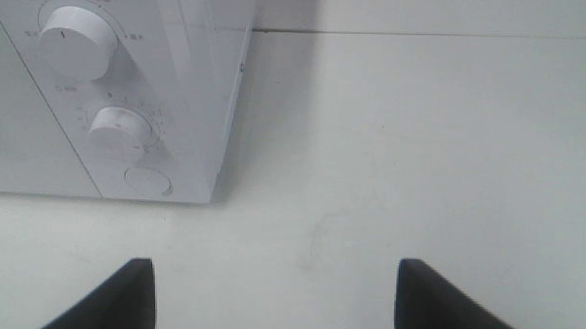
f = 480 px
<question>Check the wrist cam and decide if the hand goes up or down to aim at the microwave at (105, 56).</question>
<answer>Go up.</answer>
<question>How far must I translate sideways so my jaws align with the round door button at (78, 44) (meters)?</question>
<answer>That's 0.10 meters to the left.</answer>
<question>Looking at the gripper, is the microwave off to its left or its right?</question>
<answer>Left, as far as I can tell.</answer>
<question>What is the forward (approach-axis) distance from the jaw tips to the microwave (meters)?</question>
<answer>The microwave: 0.16 meters.</answer>
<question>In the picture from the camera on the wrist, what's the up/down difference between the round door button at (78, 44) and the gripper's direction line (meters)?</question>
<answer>Roughly 0.04 meters up.</answer>
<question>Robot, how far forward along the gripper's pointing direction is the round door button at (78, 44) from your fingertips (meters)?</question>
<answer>About 0.16 meters.</answer>
